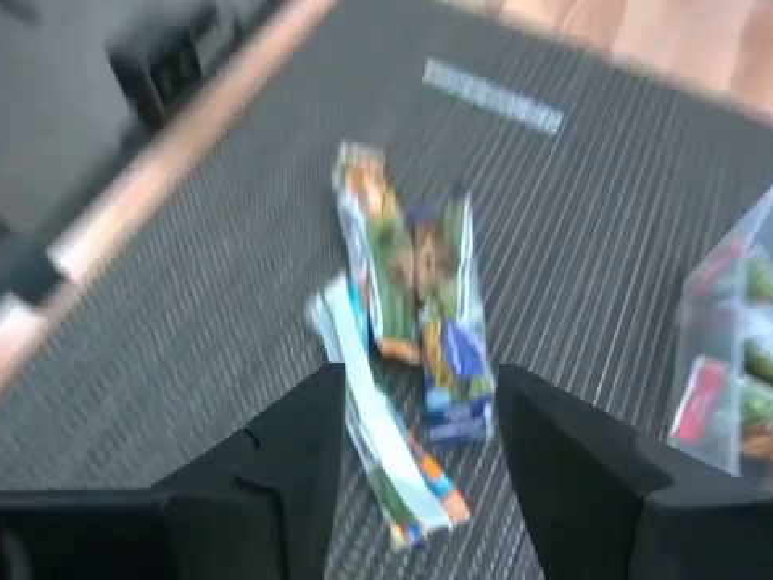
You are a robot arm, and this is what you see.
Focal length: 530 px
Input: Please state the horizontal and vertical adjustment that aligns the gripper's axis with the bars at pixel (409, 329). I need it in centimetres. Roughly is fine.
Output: right: 1 centimetre / down: 5 centimetres
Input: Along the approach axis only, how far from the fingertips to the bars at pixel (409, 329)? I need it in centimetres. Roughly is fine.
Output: 14 centimetres
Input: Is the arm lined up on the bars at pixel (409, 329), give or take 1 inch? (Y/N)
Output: N
